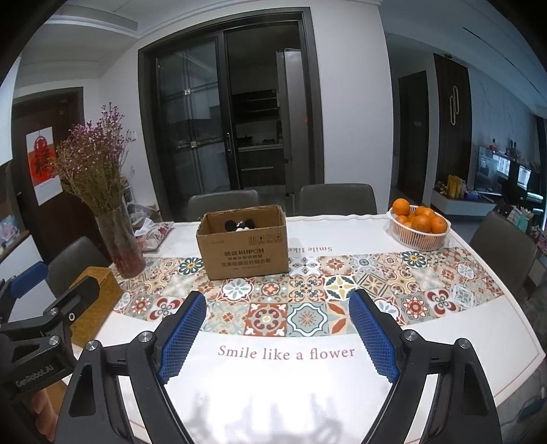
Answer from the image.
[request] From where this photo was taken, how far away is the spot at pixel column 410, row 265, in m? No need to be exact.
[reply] 0.56
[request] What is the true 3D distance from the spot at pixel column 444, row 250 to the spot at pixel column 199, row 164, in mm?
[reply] 1913
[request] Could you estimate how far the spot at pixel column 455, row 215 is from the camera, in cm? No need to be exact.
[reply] 202
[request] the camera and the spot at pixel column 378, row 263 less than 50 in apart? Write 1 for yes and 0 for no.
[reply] 1
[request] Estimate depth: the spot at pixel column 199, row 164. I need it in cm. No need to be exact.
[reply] 177
